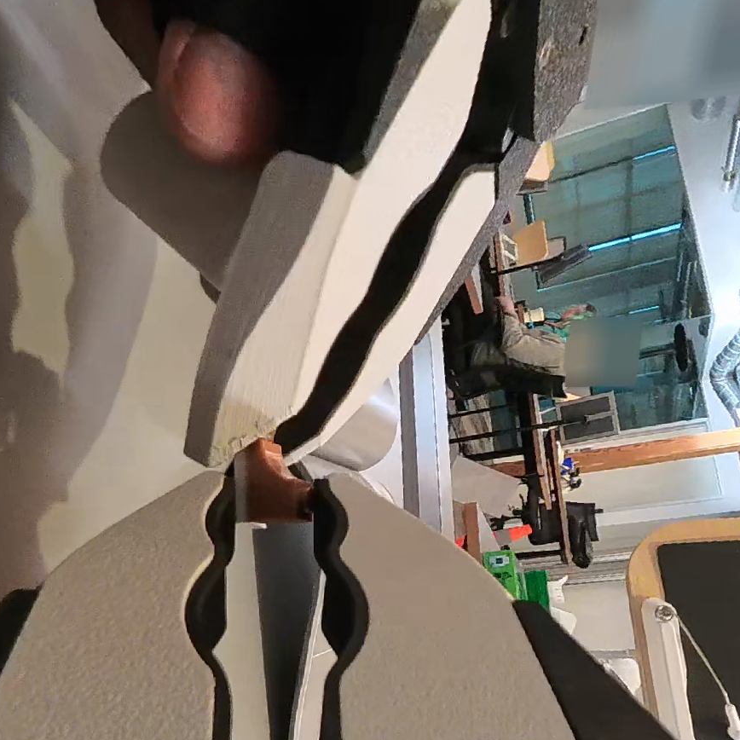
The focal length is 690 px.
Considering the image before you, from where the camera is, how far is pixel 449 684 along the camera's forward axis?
3.06 inches

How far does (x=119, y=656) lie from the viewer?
75mm

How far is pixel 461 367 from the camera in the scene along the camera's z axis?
4351mm

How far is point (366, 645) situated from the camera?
8.2cm

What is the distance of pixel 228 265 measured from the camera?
0.398 feet

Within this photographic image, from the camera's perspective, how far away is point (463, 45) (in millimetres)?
133
